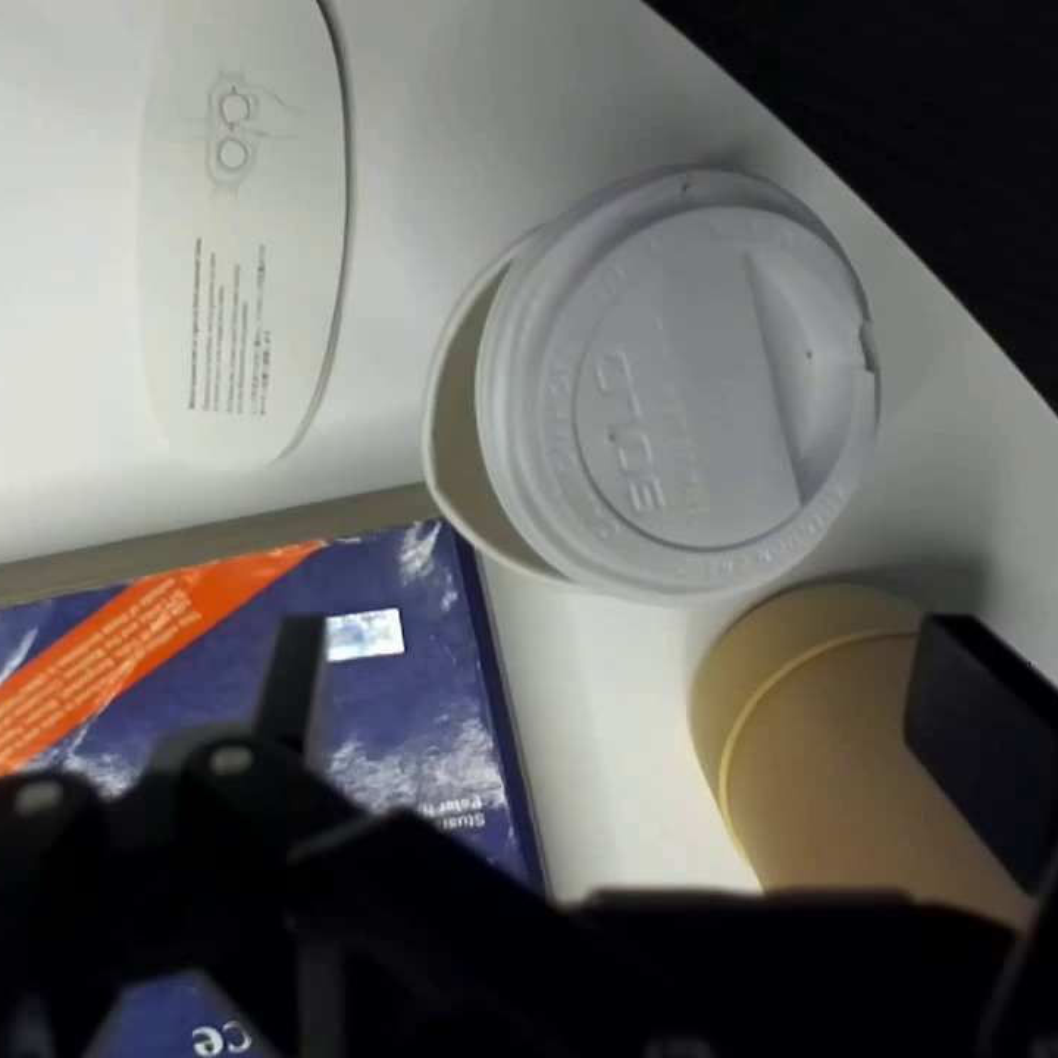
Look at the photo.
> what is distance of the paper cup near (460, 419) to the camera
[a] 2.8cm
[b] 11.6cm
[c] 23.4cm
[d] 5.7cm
[c]
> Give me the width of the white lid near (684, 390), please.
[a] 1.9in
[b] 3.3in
[b]
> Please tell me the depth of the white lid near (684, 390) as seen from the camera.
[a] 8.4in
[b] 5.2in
[a]
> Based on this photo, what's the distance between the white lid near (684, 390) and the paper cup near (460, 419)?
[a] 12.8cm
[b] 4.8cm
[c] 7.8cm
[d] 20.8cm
[b]
